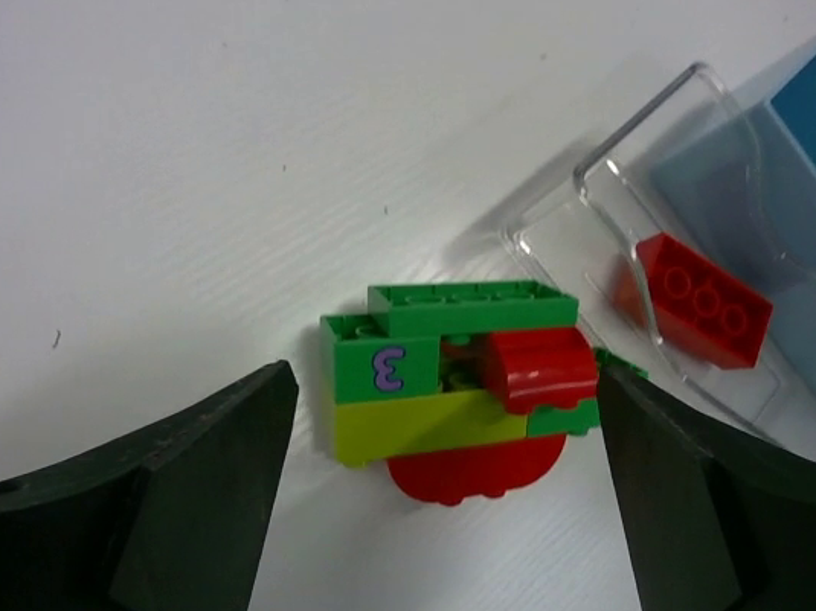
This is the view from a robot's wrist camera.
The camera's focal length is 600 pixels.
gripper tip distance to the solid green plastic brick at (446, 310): 3.5 cm.
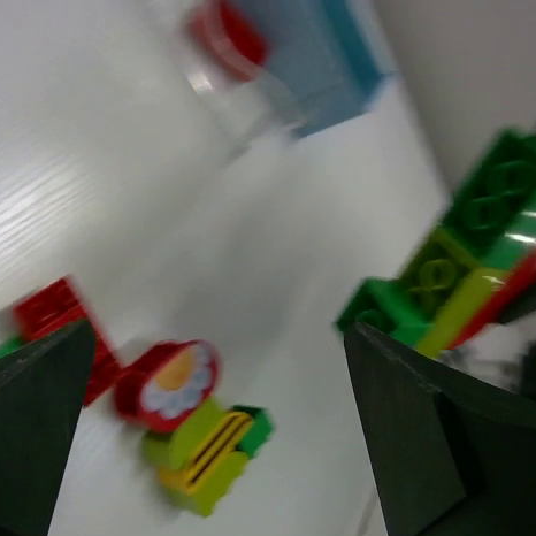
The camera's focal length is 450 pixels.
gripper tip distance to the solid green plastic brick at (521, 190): 12.3 cm.
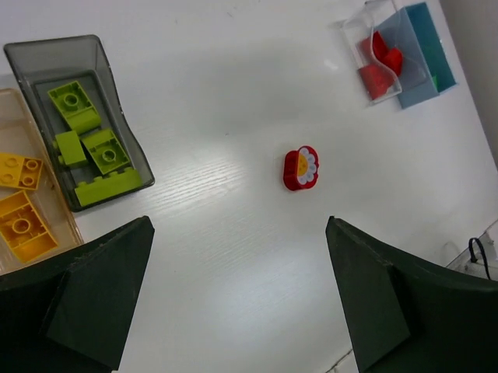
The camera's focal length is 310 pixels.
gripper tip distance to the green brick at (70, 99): 28.1 cm.
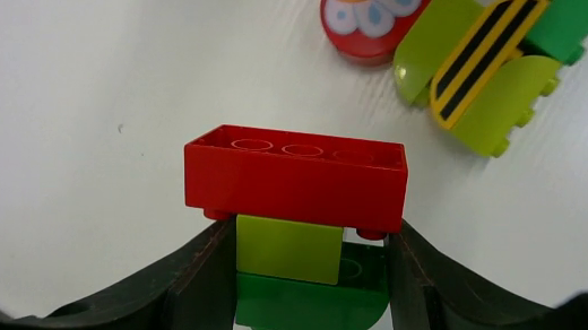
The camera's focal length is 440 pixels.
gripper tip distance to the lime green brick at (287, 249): 1.9 cm.
